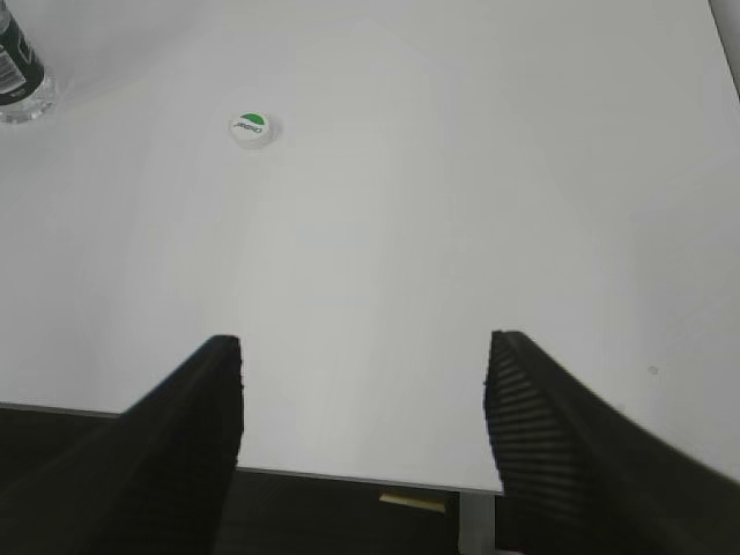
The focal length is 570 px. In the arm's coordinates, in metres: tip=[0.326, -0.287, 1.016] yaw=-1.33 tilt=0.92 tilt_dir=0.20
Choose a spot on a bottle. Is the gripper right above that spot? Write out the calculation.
Bottle: at (27, 81)
Where the gripper would land: (338, 497)
Error right in the image ≈ -0.244 m
Error up in the image ≈ 0.300 m
Image right, in the arm's axes = (cos(yaw), sin(yaw)) = (cos(-1.33), sin(-1.33)) = (0.238, -0.971)
Image up, in the arm's axes = (-sin(yaw), cos(yaw)) = (0.971, 0.238)
Move = error right × image right + error up × image up = -0.244 × (0.238, -0.971) + 0.300 × (0.971, 0.238) = (0.233, 0.308) m
Goal = tip + move = (0.326, -0.287) + (0.233, 0.308) = (0.559, 0.021) m
Length of the move = √(0.233² + 0.308²) = 0.386 m
Lined up (within 0.02 m)? 0.386 ≥ 0.02, so no
